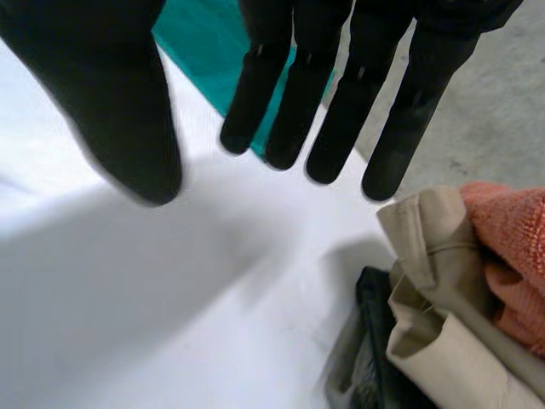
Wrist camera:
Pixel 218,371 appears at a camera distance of 0.165 m.
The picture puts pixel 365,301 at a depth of 0.262 m.
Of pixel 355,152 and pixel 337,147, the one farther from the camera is pixel 355,152.
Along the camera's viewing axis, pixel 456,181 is 0.515 m out.
